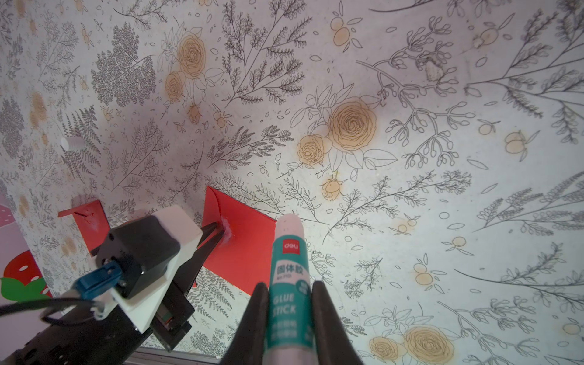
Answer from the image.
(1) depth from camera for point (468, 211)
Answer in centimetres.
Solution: 15.8 cm
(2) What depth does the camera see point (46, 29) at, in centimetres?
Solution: 31.2 cm
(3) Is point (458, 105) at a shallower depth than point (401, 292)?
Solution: Yep
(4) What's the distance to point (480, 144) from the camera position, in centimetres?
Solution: 14.7 cm
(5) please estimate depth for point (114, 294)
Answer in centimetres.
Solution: 13.0 cm
